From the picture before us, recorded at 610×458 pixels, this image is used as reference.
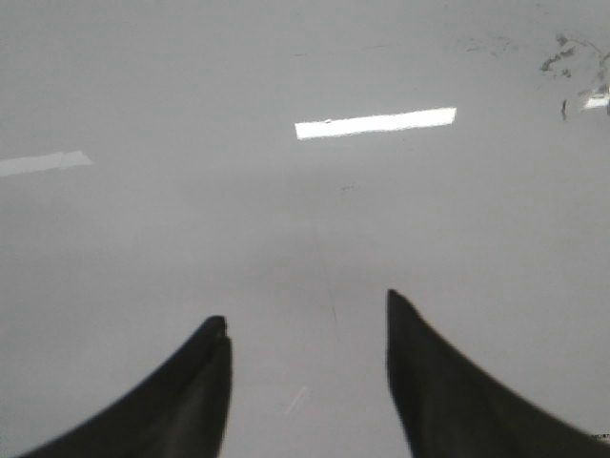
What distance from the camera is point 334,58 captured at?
342 mm

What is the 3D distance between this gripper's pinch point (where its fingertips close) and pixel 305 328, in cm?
24.8

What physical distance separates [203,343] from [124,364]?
30.8 centimetres

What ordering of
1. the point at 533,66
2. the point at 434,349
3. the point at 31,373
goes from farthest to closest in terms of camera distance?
the point at 31,373 → the point at 533,66 → the point at 434,349

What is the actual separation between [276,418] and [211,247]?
0.140m

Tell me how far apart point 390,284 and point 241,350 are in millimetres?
125

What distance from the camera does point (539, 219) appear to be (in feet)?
1.102

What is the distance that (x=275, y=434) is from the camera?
362 millimetres

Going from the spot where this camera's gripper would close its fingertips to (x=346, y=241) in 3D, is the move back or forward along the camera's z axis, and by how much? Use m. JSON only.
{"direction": "forward", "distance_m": 0.232}

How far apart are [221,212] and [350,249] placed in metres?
0.101

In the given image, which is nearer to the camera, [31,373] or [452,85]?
[452,85]

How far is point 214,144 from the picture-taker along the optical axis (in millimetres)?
353

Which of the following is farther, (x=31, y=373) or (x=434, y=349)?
(x=31, y=373)

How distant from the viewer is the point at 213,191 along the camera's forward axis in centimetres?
35.5

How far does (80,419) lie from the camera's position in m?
0.374

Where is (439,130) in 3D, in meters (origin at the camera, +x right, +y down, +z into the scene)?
(0.099, -0.063, 0.339)

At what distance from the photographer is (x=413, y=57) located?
338 mm

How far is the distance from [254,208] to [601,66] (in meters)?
0.265

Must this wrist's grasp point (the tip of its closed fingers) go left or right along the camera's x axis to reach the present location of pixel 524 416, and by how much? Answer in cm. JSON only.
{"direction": "right", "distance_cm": 3.0}

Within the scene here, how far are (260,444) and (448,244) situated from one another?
20.8 cm

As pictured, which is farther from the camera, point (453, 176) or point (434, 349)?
point (453, 176)

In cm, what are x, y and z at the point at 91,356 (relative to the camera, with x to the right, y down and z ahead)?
(-16.7, 10.9, 37.4)

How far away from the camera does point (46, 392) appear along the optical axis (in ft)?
1.242

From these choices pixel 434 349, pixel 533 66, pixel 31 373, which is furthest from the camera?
pixel 31 373

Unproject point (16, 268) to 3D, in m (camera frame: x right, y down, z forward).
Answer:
(-0.229, 0.040, 0.380)

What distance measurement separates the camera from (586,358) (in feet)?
1.106

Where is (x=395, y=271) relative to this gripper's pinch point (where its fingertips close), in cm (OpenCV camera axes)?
(6.6, 0.7, 23.1)
